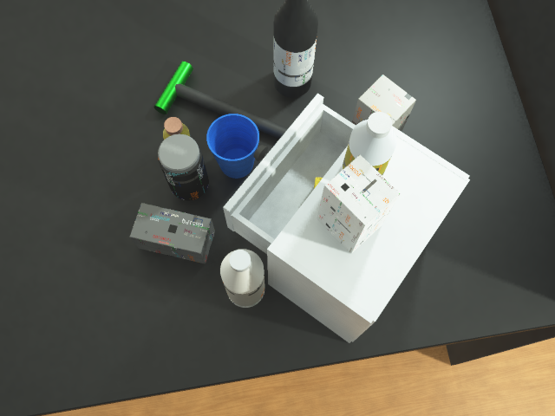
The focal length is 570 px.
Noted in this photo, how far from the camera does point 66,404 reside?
942mm

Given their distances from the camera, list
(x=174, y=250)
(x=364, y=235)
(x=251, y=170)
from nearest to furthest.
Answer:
(x=364, y=235) < (x=174, y=250) < (x=251, y=170)

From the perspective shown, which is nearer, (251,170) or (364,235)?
(364,235)

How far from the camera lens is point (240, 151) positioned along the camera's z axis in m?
1.094

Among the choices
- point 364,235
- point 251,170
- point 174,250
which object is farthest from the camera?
point 251,170

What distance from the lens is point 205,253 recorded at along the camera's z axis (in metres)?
0.995

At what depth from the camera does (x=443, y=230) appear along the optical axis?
3.438 ft

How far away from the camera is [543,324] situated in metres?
0.990

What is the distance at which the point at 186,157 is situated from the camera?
94.3 cm

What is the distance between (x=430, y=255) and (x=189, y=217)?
0.435m

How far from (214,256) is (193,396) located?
982 millimetres

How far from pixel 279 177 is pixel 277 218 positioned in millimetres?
67

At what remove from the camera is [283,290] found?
38.27 inches

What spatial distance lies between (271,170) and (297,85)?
0.957ft

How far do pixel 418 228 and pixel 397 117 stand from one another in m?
0.256

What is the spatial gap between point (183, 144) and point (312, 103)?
0.225m

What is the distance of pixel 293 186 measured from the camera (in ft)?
3.096

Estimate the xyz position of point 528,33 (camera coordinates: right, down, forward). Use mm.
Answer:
(497, -346, 1118)

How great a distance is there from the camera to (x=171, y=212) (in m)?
0.981

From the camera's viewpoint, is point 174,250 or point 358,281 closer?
point 358,281

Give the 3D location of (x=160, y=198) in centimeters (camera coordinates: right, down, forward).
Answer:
(-21.4, -1.7, 106.4)

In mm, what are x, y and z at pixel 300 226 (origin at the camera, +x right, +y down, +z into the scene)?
(32, 26, 810)
